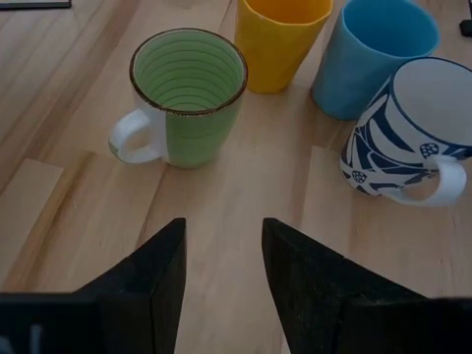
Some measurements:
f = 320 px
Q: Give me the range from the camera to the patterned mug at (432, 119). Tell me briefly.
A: It's roughly 25.7 cm from the lens.
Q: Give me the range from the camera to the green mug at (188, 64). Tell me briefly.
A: It's roughly 26.8 cm from the lens.
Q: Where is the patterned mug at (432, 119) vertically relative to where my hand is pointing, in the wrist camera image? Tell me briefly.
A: Nudge it 1.4 cm up.
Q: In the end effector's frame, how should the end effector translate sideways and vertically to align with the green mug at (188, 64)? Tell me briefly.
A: It's 2.0 cm to the left and 5.6 cm up.
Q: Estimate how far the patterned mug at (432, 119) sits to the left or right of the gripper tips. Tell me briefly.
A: About 17.8 cm to the right, I think.
